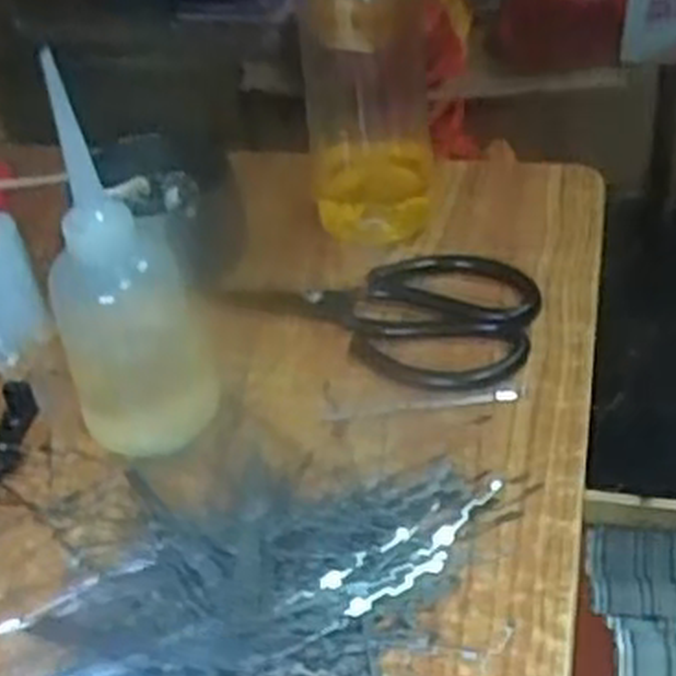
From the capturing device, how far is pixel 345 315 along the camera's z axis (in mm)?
580

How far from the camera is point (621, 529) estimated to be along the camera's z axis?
3.809 ft

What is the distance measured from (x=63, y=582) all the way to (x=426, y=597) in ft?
0.500

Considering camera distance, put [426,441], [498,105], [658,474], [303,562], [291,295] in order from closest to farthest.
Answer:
[303,562]
[426,441]
[291,295]
[658,474]
[498,105]

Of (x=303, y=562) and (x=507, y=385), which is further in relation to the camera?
(x=507, y=385)

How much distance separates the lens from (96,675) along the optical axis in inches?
16.39

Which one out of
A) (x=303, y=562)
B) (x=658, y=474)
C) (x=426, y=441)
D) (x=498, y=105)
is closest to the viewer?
(x=303, y=562)

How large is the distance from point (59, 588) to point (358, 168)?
311 mm

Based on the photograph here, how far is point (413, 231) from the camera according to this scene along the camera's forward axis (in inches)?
25.29

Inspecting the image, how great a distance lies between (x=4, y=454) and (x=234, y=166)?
0.716 ft

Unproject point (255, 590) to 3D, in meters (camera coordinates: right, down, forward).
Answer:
(-0.033, 0.101, 0.432)

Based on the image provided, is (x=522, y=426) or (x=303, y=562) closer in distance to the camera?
(x=303, y=562)

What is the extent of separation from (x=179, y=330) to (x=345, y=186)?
0.515 ft

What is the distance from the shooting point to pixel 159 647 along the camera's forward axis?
0.417 metres

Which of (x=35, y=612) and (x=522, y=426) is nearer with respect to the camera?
(x=35, y=612)

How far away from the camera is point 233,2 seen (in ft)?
6.337

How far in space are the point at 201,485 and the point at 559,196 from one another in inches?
11.92

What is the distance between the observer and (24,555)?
477 millimetres

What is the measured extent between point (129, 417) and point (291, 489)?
0.088 meters

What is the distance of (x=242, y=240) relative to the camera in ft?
2.020

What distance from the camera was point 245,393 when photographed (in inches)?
21.22

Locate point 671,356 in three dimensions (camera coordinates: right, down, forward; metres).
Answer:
(0.495, 0.027, 1.584)

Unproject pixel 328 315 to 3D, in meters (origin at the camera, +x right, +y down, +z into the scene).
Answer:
(-0.005, -0.012, 0.581)
